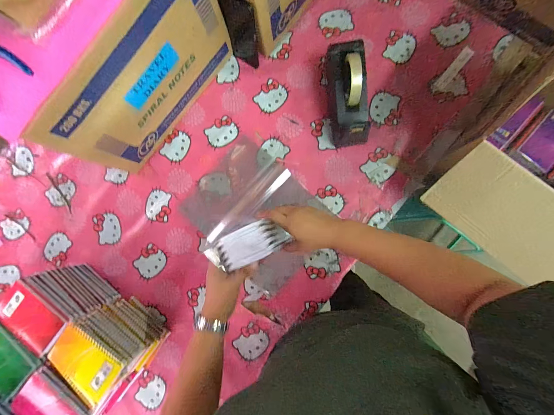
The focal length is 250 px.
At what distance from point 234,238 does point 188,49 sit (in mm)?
404

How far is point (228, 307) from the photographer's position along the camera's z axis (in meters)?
0.435

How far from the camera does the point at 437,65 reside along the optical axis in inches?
23.47

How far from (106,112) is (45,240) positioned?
18.06 inches

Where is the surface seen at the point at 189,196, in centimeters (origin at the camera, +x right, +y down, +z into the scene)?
(-22.0, -2.8, 63.7)

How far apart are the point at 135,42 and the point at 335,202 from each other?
49.3 centimetres

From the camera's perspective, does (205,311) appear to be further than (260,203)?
No

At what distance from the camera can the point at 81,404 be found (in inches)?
18.29

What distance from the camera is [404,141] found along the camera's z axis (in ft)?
1.957

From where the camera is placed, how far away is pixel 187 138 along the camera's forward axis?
2.139 ft

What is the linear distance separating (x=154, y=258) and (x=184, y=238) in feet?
0.307

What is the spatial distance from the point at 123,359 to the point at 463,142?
82.3 cm

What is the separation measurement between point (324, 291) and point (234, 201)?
30.4 cm

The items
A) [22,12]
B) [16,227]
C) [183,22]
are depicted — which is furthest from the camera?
[16,227]

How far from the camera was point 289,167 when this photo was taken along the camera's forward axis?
62.0 centimetres

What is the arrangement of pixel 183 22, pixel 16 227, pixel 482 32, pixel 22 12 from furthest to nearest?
1. pixel 16 227
2. pixel 482 32
3. pixel 183 22
4. pixel 22 12

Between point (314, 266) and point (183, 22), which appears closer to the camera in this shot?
point (183, 22)

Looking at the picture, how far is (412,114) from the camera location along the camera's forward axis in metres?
0.598

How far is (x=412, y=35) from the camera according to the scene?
24.01 inches

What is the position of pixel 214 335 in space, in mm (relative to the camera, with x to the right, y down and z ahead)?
(-103, 209, 412)

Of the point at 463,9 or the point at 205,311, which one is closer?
the point at 205,311

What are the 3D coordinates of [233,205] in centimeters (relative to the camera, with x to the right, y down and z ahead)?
(-10.8, -0.6, 62.5)

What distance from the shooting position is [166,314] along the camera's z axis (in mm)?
624
